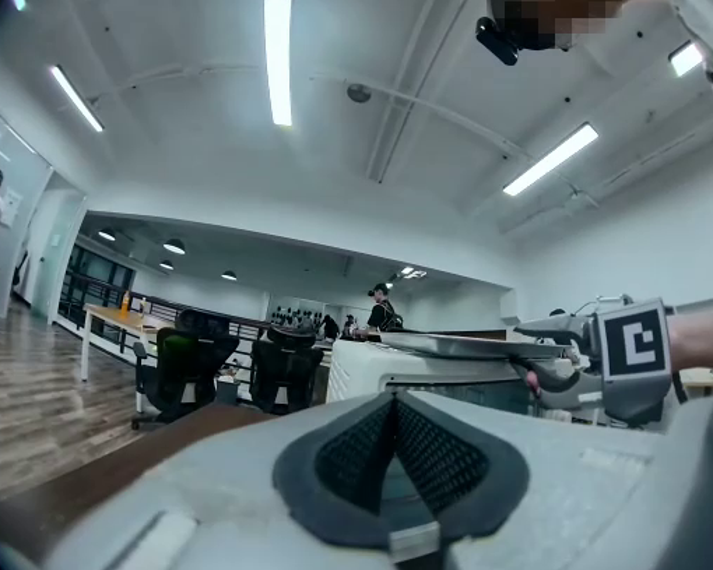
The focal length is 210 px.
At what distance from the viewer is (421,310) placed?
4.580 metres

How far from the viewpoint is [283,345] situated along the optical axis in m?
1.508

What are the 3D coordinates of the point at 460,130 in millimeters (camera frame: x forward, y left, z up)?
(1930, -1161, 1823)

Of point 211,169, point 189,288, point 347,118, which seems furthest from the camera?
point 189,288

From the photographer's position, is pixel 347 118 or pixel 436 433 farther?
pixel 347 118

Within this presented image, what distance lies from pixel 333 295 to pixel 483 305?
10.116 ft

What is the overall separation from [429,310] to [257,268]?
3.844 m

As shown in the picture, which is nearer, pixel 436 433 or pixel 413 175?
pixel 436 433

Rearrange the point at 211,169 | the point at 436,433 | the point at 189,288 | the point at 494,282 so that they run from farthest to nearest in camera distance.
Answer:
the point at 189,288
the point at 494,282
the point at 211,169
the point at 436,433

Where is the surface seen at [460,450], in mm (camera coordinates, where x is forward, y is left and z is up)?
(55, -34, -57)

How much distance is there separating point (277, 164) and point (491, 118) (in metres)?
2.758

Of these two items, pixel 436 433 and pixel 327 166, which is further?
pixel 327 166

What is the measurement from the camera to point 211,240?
404.2 centimetres

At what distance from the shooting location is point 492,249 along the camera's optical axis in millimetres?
3077

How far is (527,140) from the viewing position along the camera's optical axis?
1.680m

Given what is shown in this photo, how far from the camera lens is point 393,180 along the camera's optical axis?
9.660 feet

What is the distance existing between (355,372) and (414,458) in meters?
0.133

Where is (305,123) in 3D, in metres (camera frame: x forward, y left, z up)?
(2.252, 0.690, 2.005)

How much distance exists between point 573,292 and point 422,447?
3.575 meters

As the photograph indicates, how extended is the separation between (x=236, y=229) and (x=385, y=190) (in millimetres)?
2104

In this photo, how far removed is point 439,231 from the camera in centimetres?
298.1

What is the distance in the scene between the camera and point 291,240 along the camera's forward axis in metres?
2.666

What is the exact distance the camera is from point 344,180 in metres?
2.825
